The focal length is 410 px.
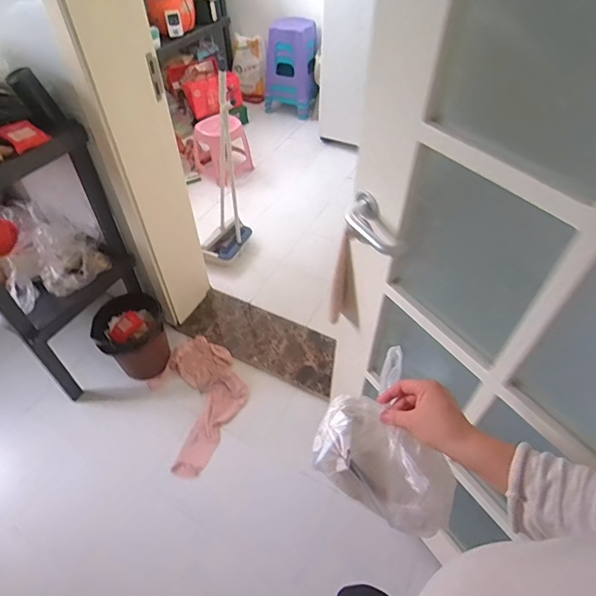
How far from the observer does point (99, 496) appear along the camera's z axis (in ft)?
4.759

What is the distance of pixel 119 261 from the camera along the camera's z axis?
5.491 ft

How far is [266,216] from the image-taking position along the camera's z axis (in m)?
2.431

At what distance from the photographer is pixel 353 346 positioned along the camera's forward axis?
113.8cm

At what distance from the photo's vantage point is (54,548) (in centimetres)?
134.7

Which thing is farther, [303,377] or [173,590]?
[303,377]

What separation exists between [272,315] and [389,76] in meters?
1.480

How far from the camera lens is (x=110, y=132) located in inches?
46.94

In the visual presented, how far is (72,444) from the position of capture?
153.4 centimetres

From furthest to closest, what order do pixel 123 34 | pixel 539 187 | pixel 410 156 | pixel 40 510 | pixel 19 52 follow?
pixel 40 510 > pixel 19 52 > pixel 123 34 > pixel 410 156 > pixel 539 187

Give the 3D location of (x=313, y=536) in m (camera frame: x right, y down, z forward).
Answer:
(0.048, 0.754, 1.334)

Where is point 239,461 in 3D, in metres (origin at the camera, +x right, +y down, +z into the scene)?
(-0.215, 0.594, 1.520)

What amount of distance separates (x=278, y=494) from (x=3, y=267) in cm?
124.8

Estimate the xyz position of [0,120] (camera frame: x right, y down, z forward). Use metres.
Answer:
(-0.941, -0.562, 1.271)

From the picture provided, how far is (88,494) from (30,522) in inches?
7.04

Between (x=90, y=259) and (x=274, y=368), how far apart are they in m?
0.842

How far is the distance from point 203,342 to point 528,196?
1511 millimetres

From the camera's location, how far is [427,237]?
28.25 inches

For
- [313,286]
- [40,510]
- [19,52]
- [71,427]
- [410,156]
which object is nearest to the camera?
[410,156]

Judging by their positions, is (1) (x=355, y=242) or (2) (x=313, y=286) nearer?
(1) (x=355, y=242)

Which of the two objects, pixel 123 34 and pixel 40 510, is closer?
pixel 123 34

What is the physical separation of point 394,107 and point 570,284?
0.346 m

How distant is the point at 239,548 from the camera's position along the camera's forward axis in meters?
1.347
